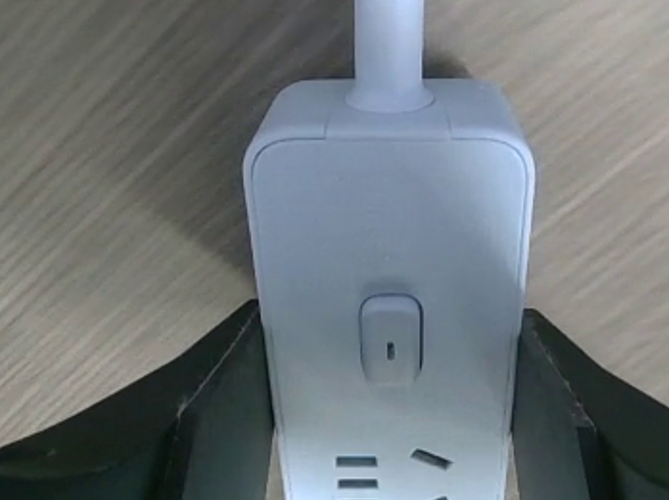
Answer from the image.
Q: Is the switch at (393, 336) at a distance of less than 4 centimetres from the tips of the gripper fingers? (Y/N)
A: Y.
